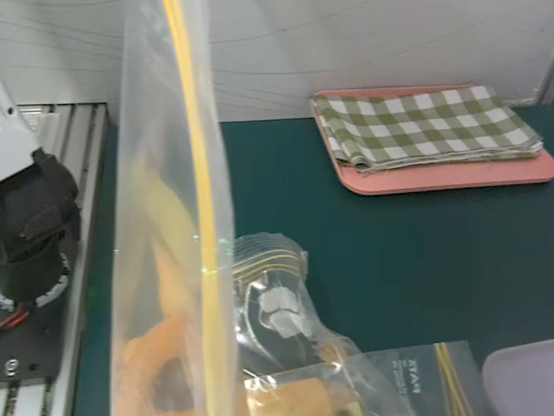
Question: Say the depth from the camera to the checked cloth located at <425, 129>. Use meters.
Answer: That's 0.760m.

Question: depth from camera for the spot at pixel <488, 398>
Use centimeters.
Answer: Its depth is about 47.5cm.

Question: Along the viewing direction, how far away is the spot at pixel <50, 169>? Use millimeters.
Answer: 408mm, roughly.

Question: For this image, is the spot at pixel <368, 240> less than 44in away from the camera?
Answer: yes

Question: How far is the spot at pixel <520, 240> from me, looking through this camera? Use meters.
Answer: Maybe 0.630m.

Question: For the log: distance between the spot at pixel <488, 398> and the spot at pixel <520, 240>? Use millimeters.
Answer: Somewhere around 222mm.

